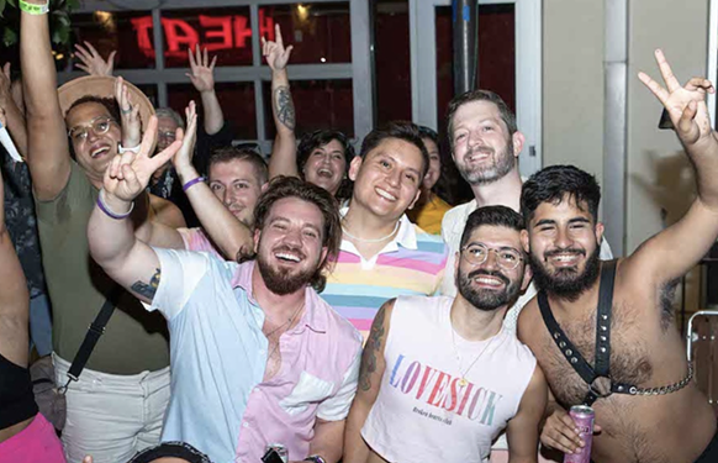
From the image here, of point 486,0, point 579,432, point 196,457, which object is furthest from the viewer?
point 486,0

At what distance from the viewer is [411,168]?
12.3 feet

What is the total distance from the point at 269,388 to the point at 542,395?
1070 millimetres

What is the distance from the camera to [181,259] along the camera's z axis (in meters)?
2.93

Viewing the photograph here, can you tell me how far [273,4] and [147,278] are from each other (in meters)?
5.83

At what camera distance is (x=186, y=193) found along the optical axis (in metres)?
3.44

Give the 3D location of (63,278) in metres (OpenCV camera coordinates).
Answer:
(-1.28, 0.20, 3.57)

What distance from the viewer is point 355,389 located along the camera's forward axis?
331 centimetres

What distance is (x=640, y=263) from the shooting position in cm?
331

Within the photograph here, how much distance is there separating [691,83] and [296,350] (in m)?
1.71

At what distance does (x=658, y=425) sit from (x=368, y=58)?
532 centimetres

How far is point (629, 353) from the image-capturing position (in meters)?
3.34

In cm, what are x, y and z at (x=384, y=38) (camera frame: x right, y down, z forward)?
(25, -190, 814)

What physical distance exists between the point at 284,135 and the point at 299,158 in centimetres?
24

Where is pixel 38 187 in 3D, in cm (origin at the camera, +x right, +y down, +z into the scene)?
(-131, -18, 336)

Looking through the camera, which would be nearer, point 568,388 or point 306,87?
point 568,388

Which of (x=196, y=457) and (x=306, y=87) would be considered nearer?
(x=196, y=457)

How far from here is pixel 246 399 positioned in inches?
116

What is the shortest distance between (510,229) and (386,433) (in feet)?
3.07

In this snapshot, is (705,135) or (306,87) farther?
(306,87)

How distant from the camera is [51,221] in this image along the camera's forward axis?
3.45 metres

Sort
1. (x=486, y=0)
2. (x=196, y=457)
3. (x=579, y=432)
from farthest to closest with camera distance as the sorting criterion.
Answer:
(x=486, y=0) → (x=579, y=432) → (x=196, y=457)

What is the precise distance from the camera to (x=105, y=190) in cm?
266
